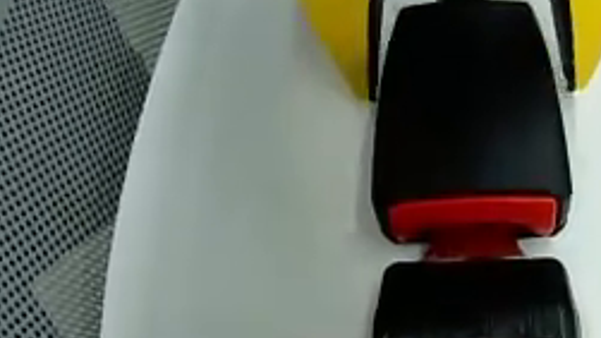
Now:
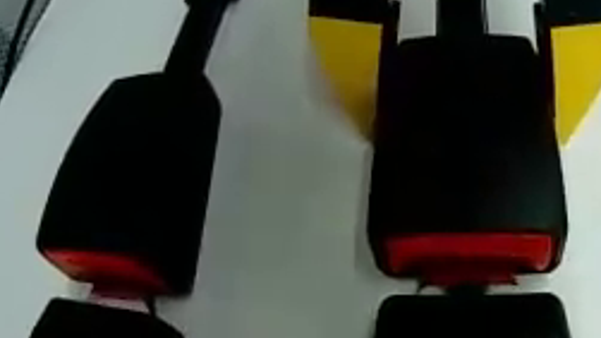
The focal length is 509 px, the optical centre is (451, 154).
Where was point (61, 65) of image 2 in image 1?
[258, 5]
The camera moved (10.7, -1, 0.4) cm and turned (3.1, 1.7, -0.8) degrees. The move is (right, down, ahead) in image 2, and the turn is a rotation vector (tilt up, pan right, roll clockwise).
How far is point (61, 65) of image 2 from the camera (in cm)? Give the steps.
Match in image 1: (258, 5)
Lens distortion: too large to triangulate
Estimated depth: about 19.5 cm
